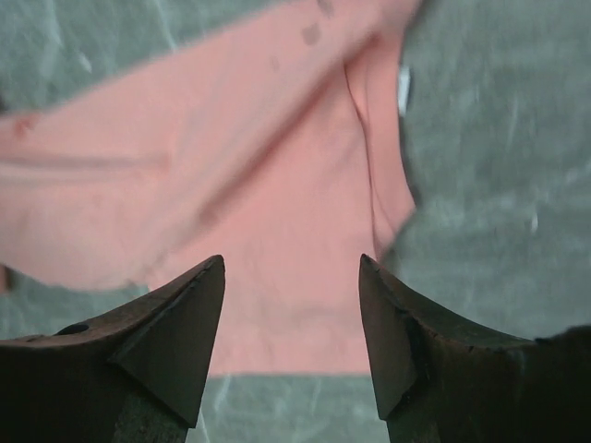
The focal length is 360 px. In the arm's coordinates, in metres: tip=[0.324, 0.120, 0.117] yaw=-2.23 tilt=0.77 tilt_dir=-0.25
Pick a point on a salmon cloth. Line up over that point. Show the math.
Salmon cloth: at (245, 147)
Going straight down, the gripper lands at: (355, 218)
Offset right in the image ≈ -0.084 m
Offset up in the image ≈ 0.049 m
Image right, in the arm's axes = (cos(yaw), sin(yaw)) = (cos(-2.23), sin(-2.23)) = (-0.612, -0.790)
Image up, in the arm's axes = (-sin(yaw), cos(yaw)) = (0.790, -0.612)
Move = offset right × image right + offset up × image up = -0.084 × (-0.612, -0.790) + 0.049 × (0.790, -0.612) = (0.090, 0.036) m
Goal = tip + move = (0.324, 0.120) + (0.090, 0.036) = (0.414, 0.156) m
Length of the move = √(0.090² + 0.036²) = 0.097 m
Lined up already (within 0.02 m)? 0.097 ≥ 0.02, so no
